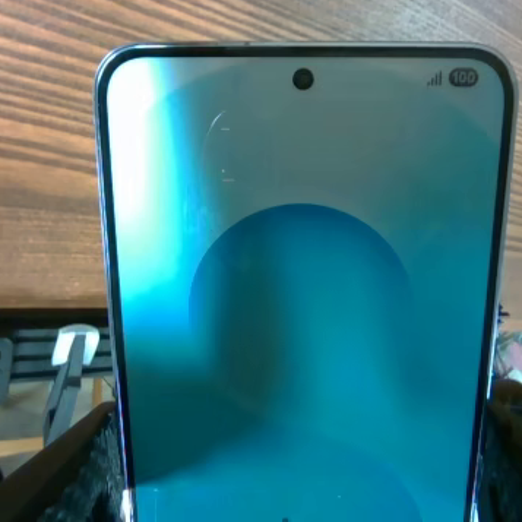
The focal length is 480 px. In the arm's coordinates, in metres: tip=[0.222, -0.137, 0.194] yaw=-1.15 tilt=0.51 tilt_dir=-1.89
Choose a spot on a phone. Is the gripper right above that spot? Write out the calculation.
Phone: at (304, 161)
Going straight down, the gripper lands at: (296, 427)
Offset right in the picture ≈ 0.011 m
Offset up in the picture ≈ 0.047 m
Picture right, in the arm's axes = (cos(yaw), sin(yaw)) = (cos(-1.15), sin(-1.15)) = (0.408, -0.913)
Picture up, in the arm's axes = (-sin(yaw), cos(yaw)) = (0.913, 0.408)
Move = offset right × picture right + offset up × picture up = 0.011 × (0.408, -0.913) + 0.047 × (0.913, 0.408) = (0.047, 0.009) m
Goal = tip + move = (0.222, -0.137) + (0.047, 0.009) = (0.269, -0.128) m
Distance to move = √(0.047² + 0.009²) = 0.048 m
Lined up (within 0.02 m)? 0.048 ≥ 0.02, so no
